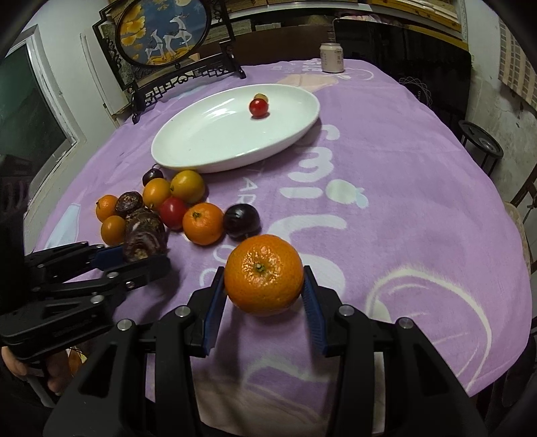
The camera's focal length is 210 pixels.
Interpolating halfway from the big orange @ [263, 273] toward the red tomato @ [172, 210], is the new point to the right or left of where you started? Left.
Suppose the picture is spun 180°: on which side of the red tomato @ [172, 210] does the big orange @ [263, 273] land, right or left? Left.
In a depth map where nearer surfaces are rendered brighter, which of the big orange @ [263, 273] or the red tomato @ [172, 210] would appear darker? The red tomato.
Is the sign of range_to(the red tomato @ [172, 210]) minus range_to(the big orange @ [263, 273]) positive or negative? Positive.
